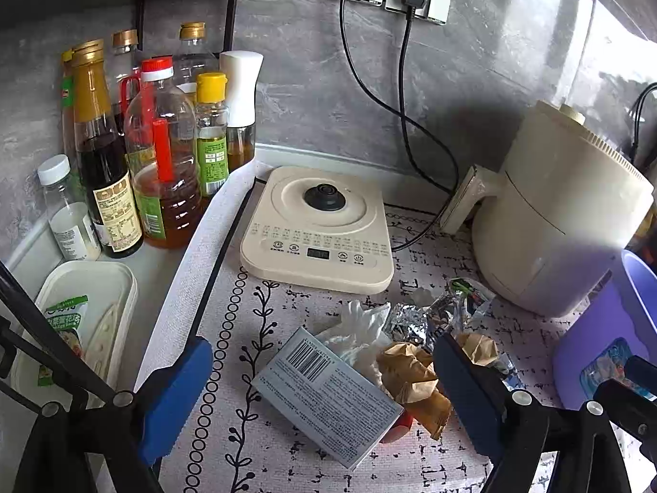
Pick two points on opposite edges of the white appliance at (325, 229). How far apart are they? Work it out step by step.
Actual span ≈ 16.9 cm
Opposite edges: (252, 217), (389, 241)
Span in pixels = √((389 − 252)² + (241 − 217)²) = 139 px
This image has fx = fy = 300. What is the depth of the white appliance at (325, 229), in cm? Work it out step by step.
Depth = focal length × actual span / span in pixels = 300 × 16.9 / 139 = 36.5 cm
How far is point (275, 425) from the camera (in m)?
0.210
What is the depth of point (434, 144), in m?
0.421
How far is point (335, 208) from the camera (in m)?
0.382
